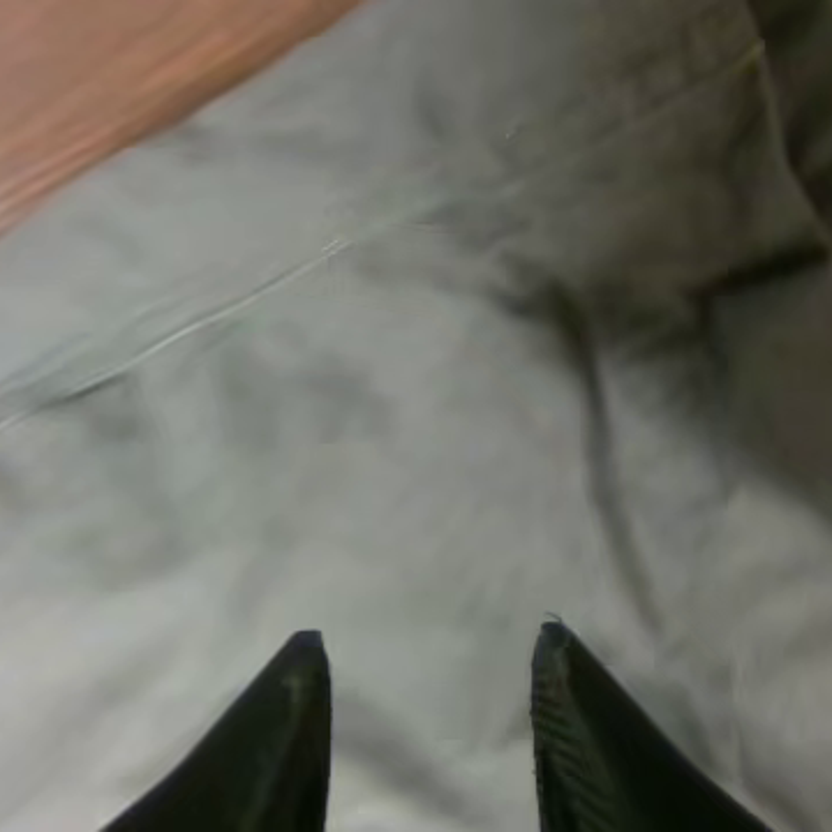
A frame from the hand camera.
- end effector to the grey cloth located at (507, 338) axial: 101 mm
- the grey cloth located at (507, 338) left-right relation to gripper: Right
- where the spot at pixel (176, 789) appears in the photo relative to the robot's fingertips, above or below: Below
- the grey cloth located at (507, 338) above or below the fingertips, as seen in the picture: Above
